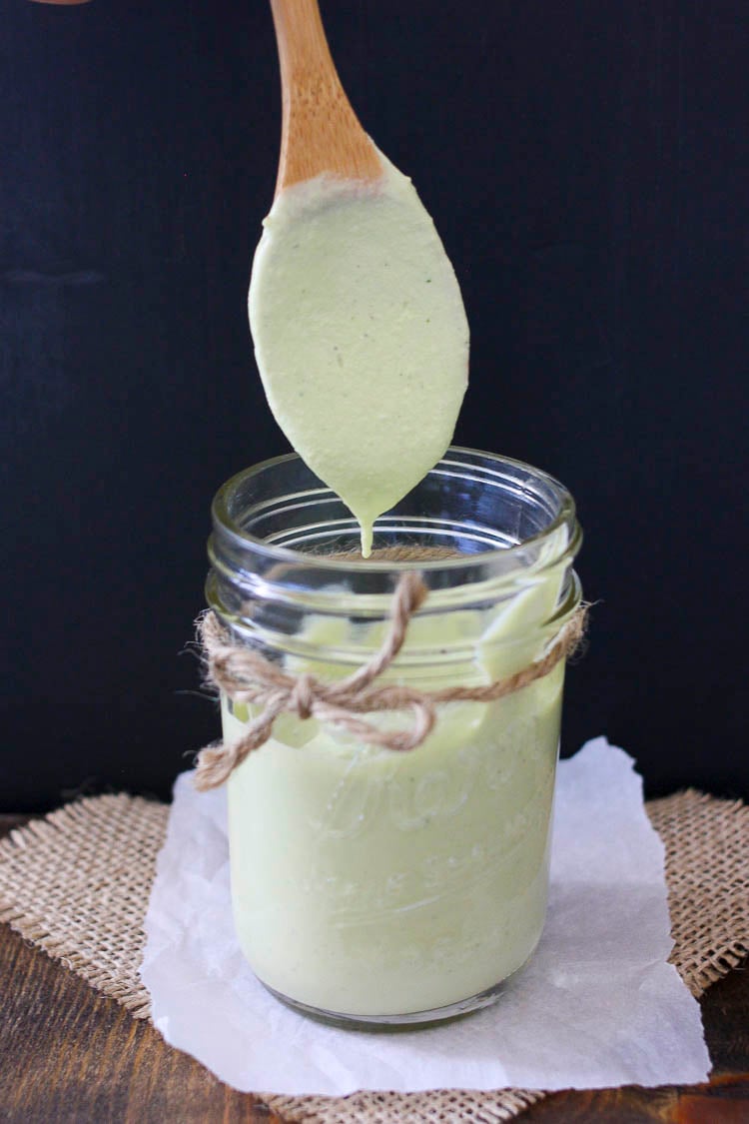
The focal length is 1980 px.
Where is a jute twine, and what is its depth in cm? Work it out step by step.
Location: (346, 691)
Opposite edges: (198, 755), (578, 644)
Apparent span = √((578 - 198)² + (755 - 644)²) = 396 px
True span ≈ 7.3 cm
Distance = focal length × true span / apparent span = 1980 × 7.3 / 396 = 36.5 cm
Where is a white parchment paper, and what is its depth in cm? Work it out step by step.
Location: (508, 1043)
Opposite edges: (145, 980), (666, 962)
Apparent span = √((666 - 145)² + (980 - 962)²) = 521 px
True span ≈ 10.8 cm
Distance = focal length × true span / apparent span = 1980 × 10.8 / 521 = 41.0 cm
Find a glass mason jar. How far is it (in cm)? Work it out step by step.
Location: (426, 812)
Opposite edges: (381, 1024), (453, 449)
Apparent span = √((453 - 381)² + (1024 - 449)²) = 579 px
True span ≈ 11.3 cm
Distance = focal length × true span / apparent span = 1980 × 11.3 / 579 = 38.6 cm
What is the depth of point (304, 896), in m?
0.39
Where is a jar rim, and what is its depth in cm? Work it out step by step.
Location: (389, 563)
Opposite edges: (218, 527), (575, 516)
Apparent span = √((575 - 218)² + (527 - 516)²) = 357 px
True span ≈ 6.9 cm
Distance = focal length × true span / apparent span = 1980 × 6.9 / 357 = 38.3 cm
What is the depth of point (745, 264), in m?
0.44
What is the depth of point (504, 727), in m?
0.38
